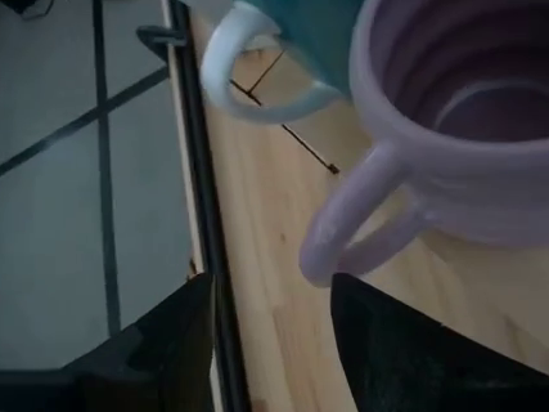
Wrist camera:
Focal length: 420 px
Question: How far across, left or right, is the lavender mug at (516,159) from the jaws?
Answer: right 5.2 centimetres

